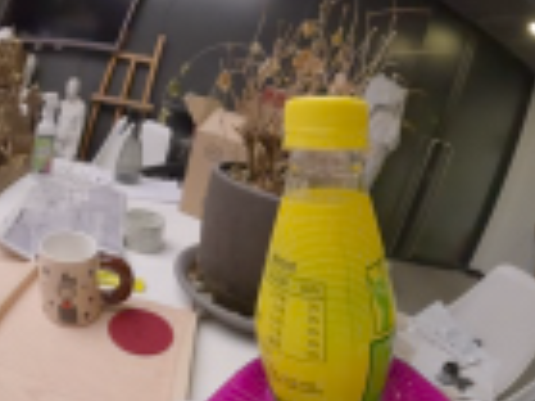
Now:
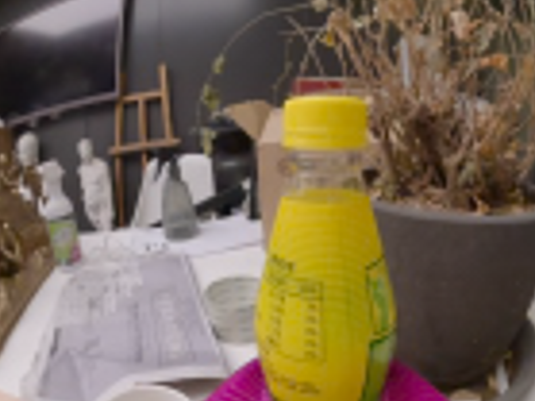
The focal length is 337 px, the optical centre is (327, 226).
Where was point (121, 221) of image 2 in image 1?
[82, 157]
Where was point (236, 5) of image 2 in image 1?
[244, 4]
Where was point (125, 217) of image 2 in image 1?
[86, 155]
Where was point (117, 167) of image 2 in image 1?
[93, 112]
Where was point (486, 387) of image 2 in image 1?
hidden
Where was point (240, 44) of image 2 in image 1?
[234, 39]
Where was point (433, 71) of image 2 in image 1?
hidden
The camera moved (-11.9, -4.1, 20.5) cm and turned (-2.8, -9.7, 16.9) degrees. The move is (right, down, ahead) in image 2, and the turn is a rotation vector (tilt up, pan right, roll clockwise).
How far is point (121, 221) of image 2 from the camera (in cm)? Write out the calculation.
In image 1: (82, 157)
Lens distortion: too large to triangulate
Estimated depth ≈ 209.5 cm
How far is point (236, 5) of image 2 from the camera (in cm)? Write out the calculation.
In image 1: (244, 4)
Lens distortion: too large to triangulate
Estimated depth ≈ 188.9 cm
